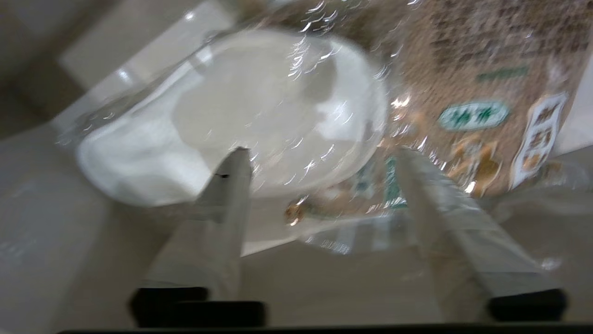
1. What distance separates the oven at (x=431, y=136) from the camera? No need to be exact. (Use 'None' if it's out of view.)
None
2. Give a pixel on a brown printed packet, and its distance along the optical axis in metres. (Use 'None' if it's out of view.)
(x=472, y=69), 0.18 metres
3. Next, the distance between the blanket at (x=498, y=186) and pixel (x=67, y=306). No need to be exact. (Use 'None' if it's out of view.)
None
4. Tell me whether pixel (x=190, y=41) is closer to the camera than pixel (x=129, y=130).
yep
